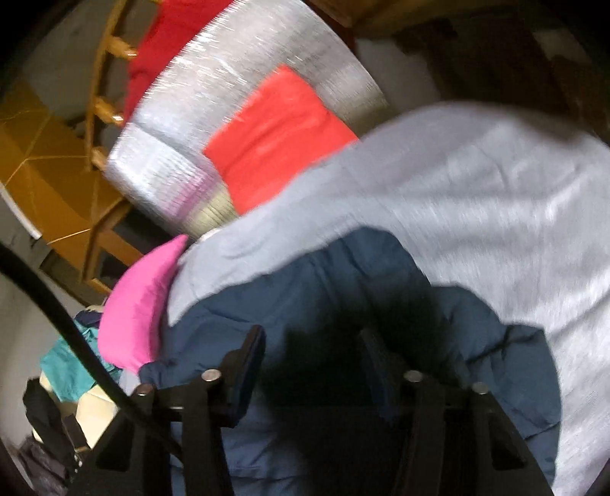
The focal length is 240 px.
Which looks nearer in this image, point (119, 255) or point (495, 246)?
point (495, 246)

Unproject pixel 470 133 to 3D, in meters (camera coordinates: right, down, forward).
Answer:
(0.239, -0.200, 0.244)

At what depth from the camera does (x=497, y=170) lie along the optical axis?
18.7cm

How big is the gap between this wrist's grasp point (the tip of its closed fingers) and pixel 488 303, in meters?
0.137

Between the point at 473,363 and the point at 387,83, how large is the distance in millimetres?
825

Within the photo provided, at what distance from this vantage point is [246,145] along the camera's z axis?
0.611 metres

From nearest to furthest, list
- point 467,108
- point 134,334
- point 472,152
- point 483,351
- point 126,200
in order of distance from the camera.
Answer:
point 483,351
point 472,152
point 467,108
point 134,334
point 126,200

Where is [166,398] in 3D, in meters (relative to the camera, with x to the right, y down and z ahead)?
(-0.053, 0.048, 0.066)

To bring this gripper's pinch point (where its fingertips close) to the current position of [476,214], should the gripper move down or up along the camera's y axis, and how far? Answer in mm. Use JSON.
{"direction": "up", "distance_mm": 89}

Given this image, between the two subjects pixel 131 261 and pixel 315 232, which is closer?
pixel 315 232

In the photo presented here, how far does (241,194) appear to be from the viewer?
25.36 inches

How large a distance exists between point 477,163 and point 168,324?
0.714 metres

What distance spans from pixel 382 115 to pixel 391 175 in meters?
0.529

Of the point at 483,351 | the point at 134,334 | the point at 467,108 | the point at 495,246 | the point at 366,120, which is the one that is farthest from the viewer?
the point at 366,120

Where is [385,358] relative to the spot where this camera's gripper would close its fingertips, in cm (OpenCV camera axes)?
(3.0, 0.0, -4.2)

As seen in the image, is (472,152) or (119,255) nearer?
(472,152)

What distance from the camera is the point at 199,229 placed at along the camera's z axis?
92.4 cm

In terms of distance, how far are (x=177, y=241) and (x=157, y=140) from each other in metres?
0.439

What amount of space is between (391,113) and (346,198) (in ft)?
1.865

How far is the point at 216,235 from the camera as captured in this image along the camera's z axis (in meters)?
0.587

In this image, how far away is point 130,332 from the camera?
0.443 meters

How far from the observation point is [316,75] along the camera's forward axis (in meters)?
0.546

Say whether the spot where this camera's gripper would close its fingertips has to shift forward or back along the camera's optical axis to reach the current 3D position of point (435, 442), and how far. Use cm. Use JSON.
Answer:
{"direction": "back", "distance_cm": 8.5}

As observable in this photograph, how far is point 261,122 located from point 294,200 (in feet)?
1.047

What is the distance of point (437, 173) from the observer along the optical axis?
0.816 feet

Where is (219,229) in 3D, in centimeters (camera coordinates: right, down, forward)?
(-24.9, -10.8, 61.5)

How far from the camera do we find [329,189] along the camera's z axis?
1.323 ft
